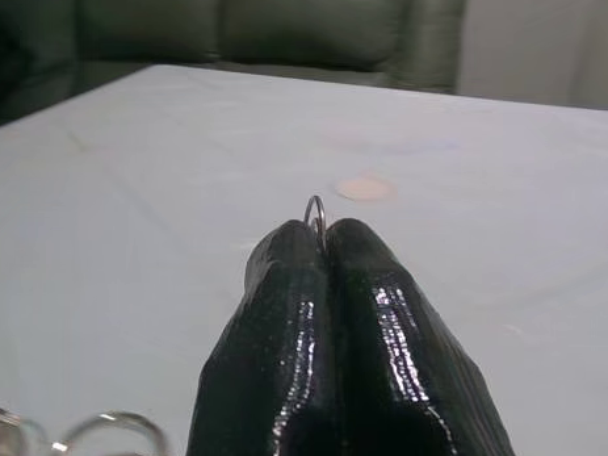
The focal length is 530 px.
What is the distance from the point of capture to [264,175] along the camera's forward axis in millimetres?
458

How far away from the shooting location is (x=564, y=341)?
0.28 meters

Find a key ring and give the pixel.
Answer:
(313, 212)

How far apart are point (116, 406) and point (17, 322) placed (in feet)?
0.28

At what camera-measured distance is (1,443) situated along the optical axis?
0.20m

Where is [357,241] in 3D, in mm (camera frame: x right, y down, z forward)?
(8, 2, 85)

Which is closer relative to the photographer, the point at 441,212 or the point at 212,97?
the point at 441,212

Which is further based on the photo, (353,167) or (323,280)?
(353,167)

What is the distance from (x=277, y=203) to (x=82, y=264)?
0.499 feet

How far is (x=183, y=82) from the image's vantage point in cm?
84.2

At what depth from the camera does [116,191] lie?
1.357 feet

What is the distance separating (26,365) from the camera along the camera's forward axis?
0.774 ft

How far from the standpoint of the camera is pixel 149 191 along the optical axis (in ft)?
1.37

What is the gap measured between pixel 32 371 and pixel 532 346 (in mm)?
238

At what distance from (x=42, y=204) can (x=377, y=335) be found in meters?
0.38

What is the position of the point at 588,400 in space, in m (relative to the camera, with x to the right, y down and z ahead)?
(0.124, 0.075, 0.243)

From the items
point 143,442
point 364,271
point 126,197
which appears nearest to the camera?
point 364,271

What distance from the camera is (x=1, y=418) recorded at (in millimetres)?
208
